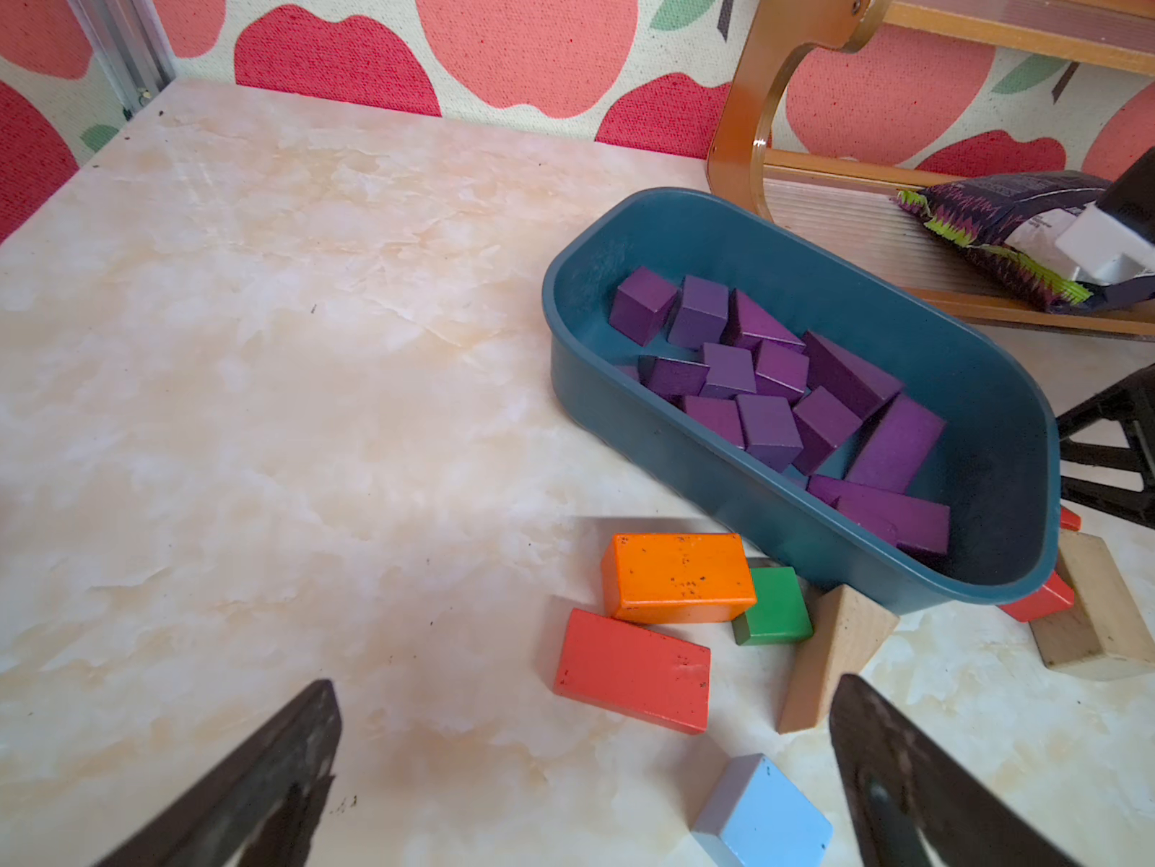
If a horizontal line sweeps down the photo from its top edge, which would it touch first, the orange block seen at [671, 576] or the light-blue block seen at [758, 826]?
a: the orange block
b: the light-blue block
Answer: a
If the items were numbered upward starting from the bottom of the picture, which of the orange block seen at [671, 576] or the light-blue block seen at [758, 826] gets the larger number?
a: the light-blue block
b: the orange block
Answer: b
